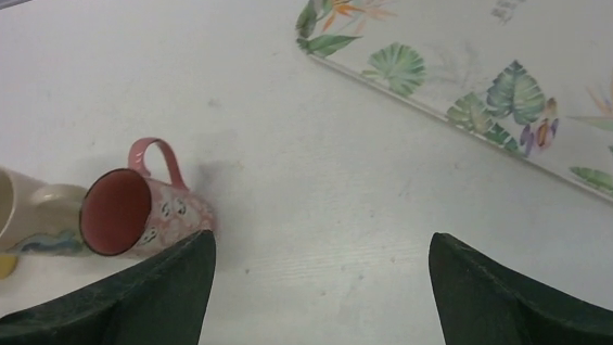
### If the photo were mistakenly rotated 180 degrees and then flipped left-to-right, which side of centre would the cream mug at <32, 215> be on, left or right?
left

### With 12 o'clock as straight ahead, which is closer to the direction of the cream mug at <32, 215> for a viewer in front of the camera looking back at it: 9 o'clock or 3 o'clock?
3 o'clock

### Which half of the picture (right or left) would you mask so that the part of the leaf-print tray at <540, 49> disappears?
right

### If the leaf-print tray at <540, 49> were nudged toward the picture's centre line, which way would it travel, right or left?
left

